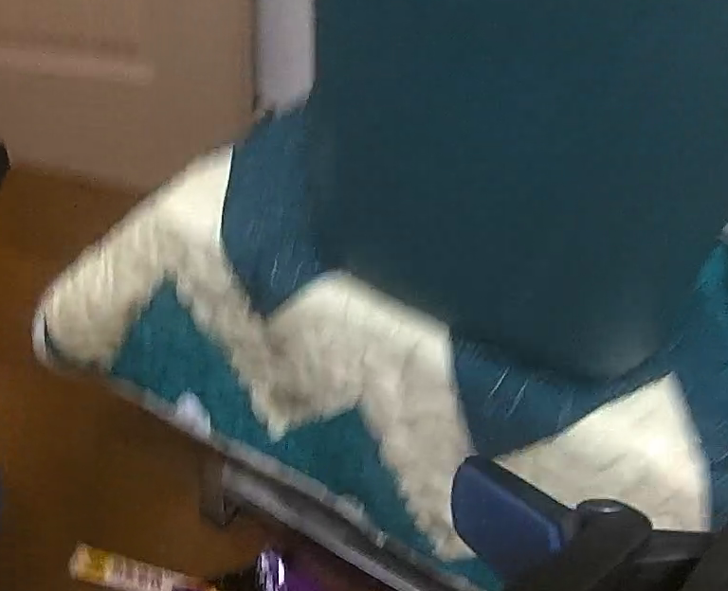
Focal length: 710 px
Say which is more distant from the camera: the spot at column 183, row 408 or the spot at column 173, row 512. the spot at column 173, row 512
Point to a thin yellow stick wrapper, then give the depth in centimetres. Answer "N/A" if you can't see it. column 122, row 574, 60.6 cm
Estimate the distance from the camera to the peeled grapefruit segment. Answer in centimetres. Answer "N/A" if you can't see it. N/A
